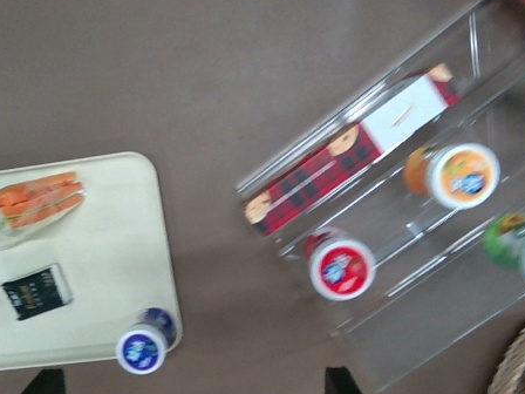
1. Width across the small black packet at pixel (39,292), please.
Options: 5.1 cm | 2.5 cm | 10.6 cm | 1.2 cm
5.1 cm
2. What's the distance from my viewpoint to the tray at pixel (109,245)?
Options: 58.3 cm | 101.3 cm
58.3 cm
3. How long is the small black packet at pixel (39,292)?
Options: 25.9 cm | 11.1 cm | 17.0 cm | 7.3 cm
7.3 cm
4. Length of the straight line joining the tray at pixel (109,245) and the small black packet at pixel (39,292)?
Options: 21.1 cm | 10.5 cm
10.5 cm
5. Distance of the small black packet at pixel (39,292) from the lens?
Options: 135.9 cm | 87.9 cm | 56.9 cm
56.9 cm
